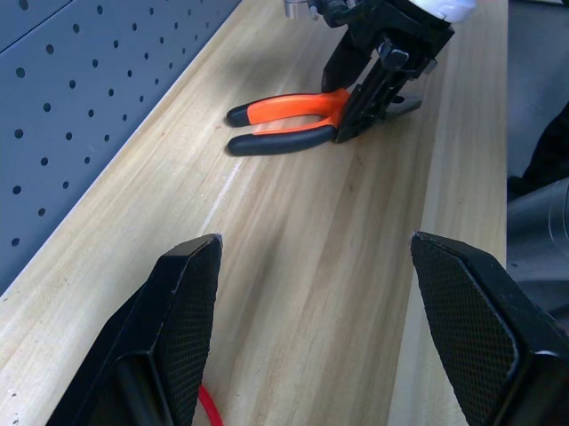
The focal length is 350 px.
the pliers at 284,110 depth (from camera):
11 in
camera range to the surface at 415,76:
9 in
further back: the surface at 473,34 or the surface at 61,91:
the surface at 473,34
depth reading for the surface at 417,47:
8 in
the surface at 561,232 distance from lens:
13 in
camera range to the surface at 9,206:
8 in
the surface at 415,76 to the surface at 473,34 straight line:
8 in
